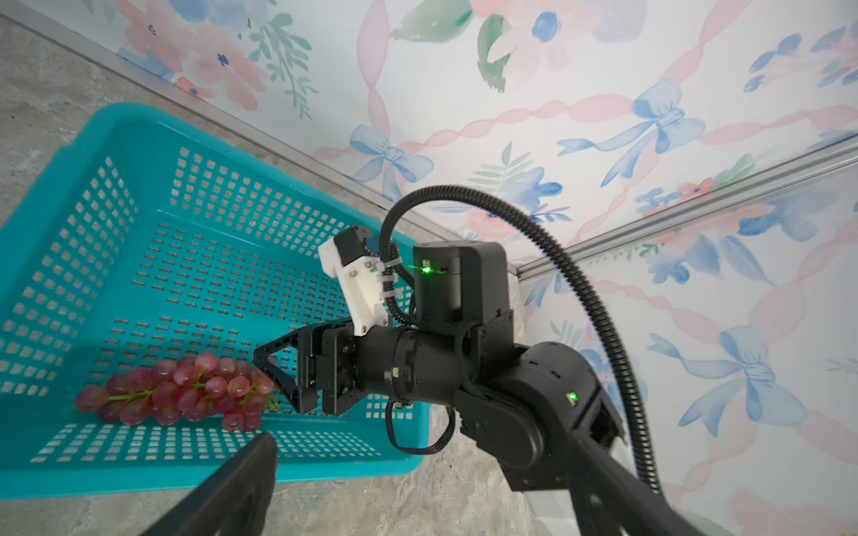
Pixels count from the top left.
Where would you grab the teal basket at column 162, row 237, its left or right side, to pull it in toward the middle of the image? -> right
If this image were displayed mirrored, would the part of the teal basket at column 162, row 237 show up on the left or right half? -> right
